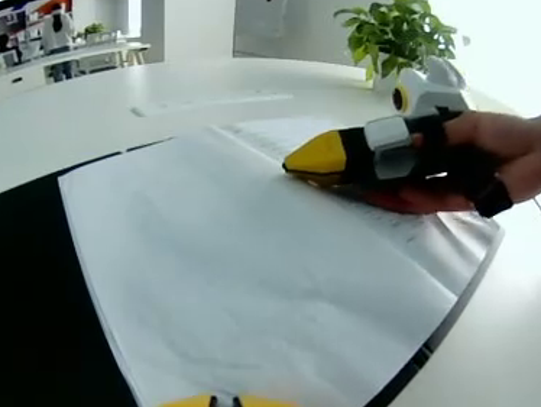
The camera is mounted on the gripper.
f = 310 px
Going straight from the plant at pixel (x=395, y=31) to the spot at pixel (x=182, y=0) covers 2280 mm.
Going straight from the spot at pixel (x=452, y=326) to the spot at pixel (x=220, y=0) covers 3086 mm.
Going straight from the spot at pixel (x=418, y=131) to the spot at pixel (x=339, y=63) covers 2753 mm.
Going straight from the spot at pixel (x=469, y=374) to the spot at pixel (x=143, y=336) covers 184 mm.
The spot at pixel (x=220, y=0) and the spot at pixel (x=452, y=326) differ in depth, and the closer of them is the spot at pixel (x=452, y=326).
From the viewpoint of this photo, the plant at pixel (x=395, y=31) is 693 mm away.
The spot at pixel (x=339, y=63) appears at a camera distance of 2589 mm.
